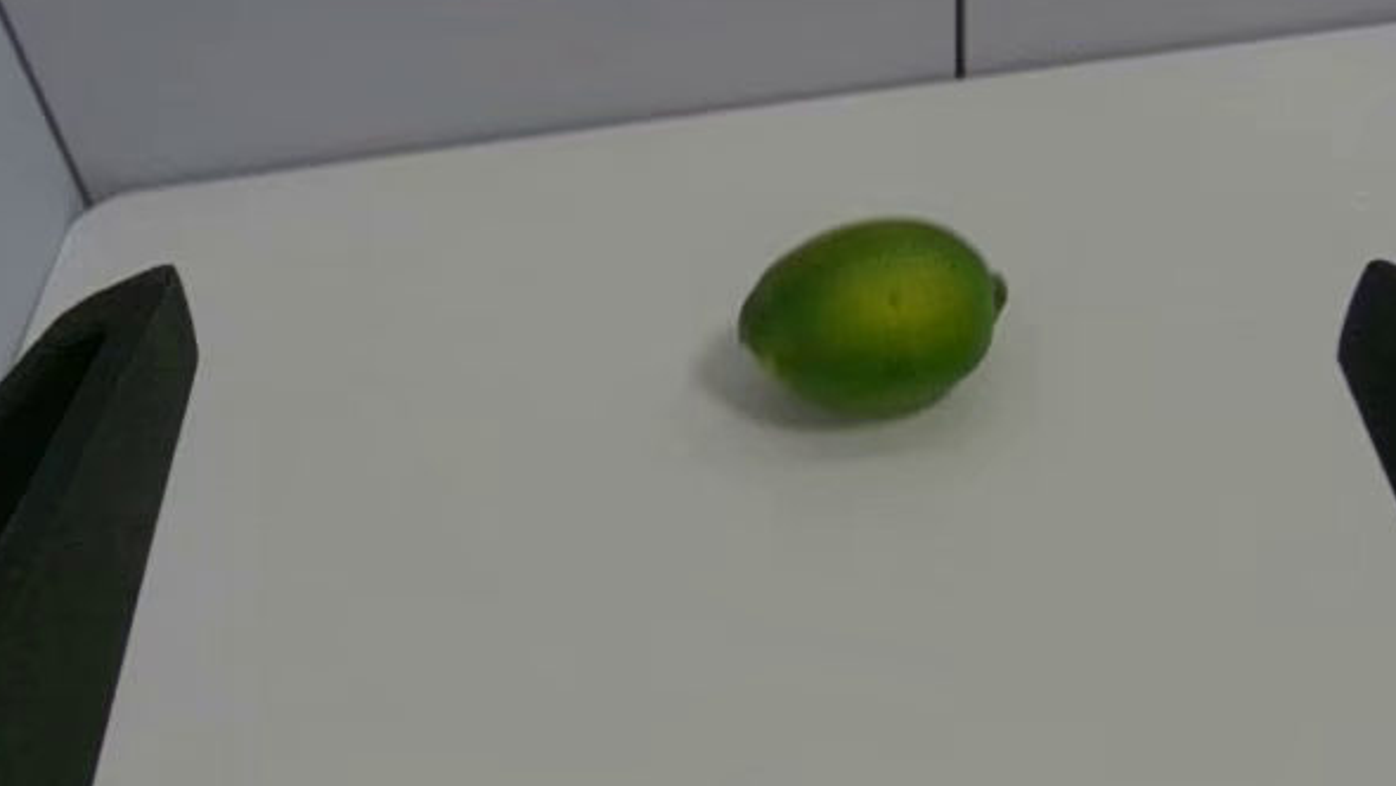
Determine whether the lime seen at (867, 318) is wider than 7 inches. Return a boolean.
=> false
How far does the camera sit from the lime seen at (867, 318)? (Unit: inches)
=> Looks like 19.5 inches.
